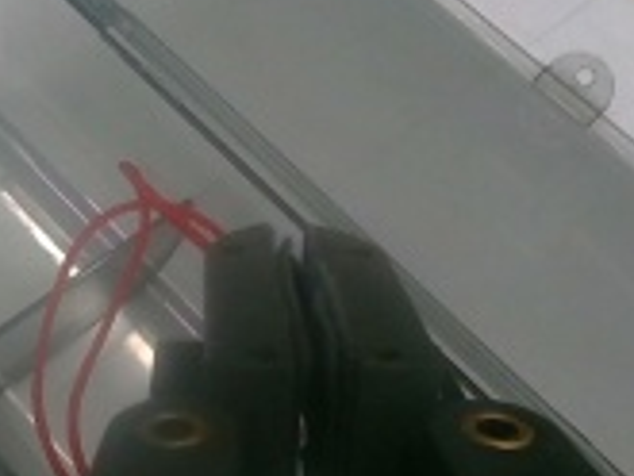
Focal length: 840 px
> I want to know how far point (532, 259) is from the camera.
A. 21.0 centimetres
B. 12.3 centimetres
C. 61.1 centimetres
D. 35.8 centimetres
A
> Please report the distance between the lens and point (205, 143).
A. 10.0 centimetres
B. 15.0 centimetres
B
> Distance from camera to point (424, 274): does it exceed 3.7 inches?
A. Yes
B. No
A
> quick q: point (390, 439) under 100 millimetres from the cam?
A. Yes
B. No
A
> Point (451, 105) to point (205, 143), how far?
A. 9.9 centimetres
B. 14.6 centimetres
A
